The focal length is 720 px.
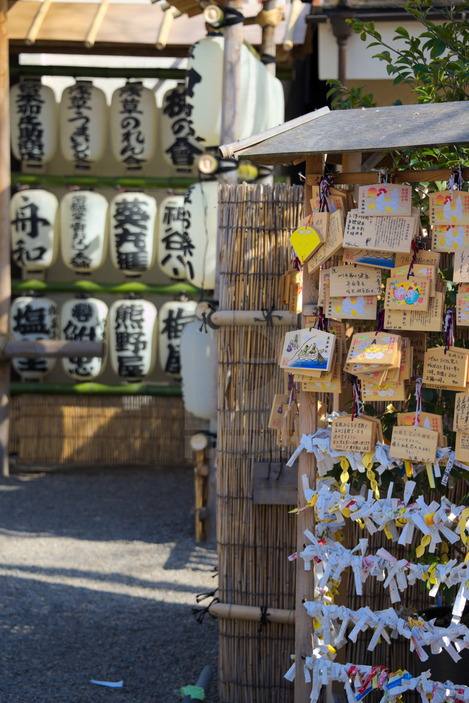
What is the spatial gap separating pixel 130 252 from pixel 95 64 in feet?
9.72

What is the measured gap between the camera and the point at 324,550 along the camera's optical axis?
259cm

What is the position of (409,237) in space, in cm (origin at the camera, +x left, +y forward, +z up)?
(-58, 240, 38)

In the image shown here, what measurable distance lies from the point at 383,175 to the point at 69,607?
129 inches

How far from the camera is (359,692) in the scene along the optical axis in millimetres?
2481

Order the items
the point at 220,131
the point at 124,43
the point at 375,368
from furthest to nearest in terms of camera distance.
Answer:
the point at 124,43
the point at 220,131
the point at 375,368

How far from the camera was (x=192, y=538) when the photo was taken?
587 centimetres

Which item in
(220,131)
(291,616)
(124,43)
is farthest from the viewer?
(124,43)

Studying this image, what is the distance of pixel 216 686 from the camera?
3.50 metres

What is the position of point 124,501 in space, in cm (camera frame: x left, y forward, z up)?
(106, 695, -145)

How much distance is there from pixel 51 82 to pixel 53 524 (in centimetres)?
583

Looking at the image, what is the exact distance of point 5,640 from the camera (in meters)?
3.94

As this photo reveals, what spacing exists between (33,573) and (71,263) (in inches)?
153

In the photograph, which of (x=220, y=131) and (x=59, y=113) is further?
(x=59, y=113)

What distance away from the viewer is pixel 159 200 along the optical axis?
9564 mm

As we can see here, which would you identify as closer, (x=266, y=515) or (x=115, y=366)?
(x=266, y=515)

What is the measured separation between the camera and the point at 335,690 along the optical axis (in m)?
2.91

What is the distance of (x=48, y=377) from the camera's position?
31.1ft

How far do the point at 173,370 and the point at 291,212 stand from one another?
4781 mm

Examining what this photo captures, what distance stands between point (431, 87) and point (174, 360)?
5276 mm

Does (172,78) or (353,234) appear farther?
(172,78)

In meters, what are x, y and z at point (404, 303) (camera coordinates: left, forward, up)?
(-0.57, 2.41, 0.16)

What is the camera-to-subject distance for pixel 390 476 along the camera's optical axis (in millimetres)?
2583
